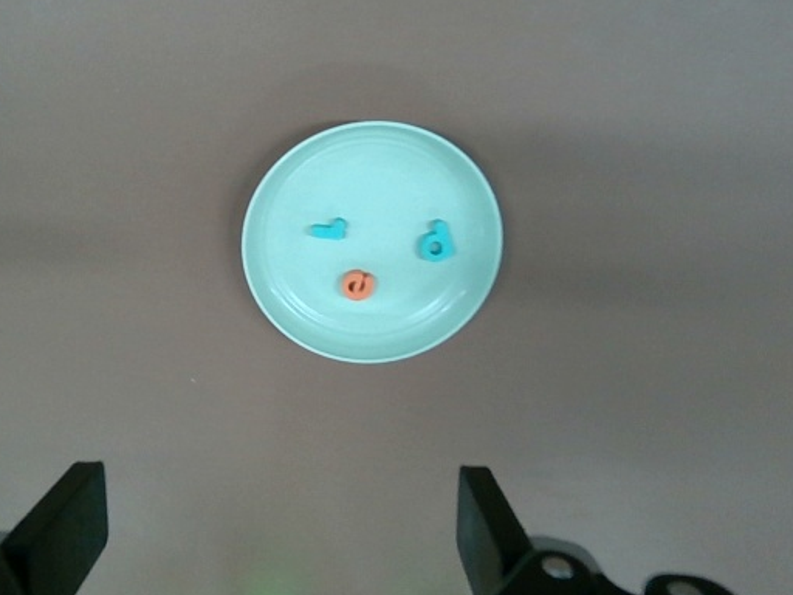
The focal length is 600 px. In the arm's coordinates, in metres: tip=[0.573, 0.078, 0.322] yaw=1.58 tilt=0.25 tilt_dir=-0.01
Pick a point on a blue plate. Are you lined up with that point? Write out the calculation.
Blue plate: pixel (380, 200)
Spot straight below the gripper: (309, 192)
Gap right in the picture ~ 0.055 m
Gap up in the picture ~ -0.009 m
Picture right, in the arm's axes = (cos(yaw), sin(yaw)) = (cos(1.58), sin(1.58)) = (-0.009, 1.000)
Picture up, in the arm's axes = (-sin(yaw), cos(yaw)) = (-1.000, -0.009)
Move = gap right * picture right + gap up * picture up = 0.055 * (-0.009, 1.000) + (-0.009) * (-1.000, -0.009) = (0.009, 0.055) m
New position = tip + move = (0.573, 0.078) + (0.009, 0.055) = (0.582, 0.133) m
Distance to move = sqrt(0.009**2 + 0.055**2) = 0.056 m
Lined up (within 0.02 m)? 0.056 >= 0.02, so no
